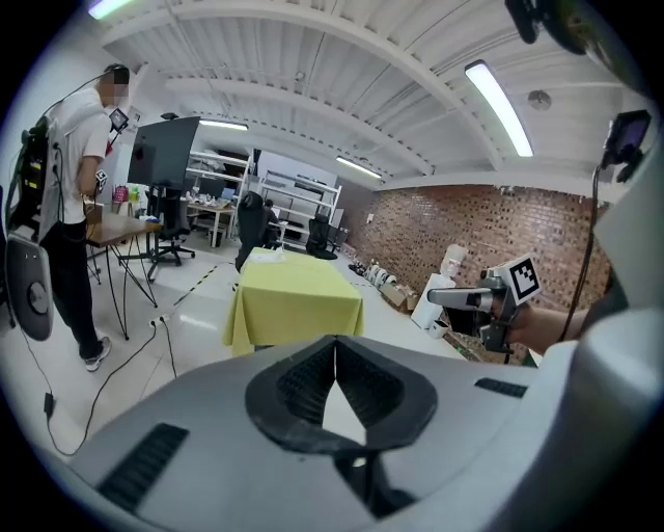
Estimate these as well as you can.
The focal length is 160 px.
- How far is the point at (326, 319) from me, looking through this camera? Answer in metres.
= 0.77
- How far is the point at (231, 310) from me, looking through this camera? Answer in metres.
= 0.62
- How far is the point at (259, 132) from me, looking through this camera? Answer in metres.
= 2.96
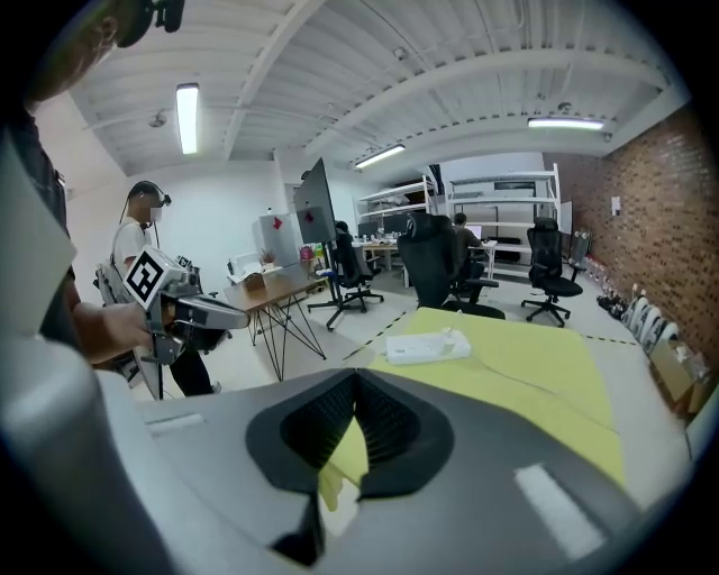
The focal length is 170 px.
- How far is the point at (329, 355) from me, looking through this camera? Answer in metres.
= 1.51
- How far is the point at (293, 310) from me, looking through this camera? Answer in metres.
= 2.53
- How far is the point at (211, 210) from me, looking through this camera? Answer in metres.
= 2.05
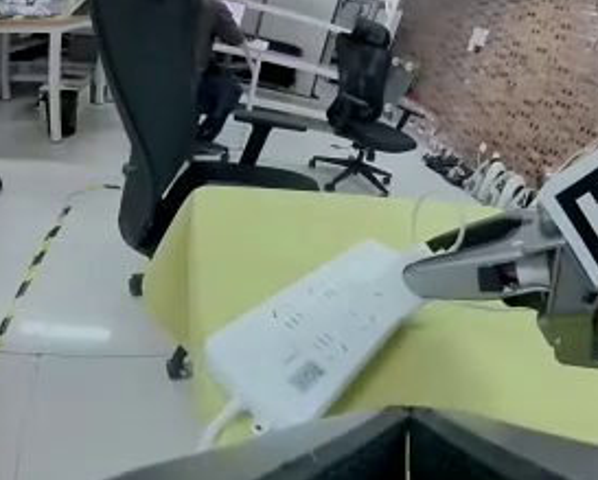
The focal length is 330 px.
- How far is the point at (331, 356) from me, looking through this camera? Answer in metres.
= 0.23
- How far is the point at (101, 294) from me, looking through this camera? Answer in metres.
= 1.19
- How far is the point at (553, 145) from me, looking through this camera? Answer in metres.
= 2.31
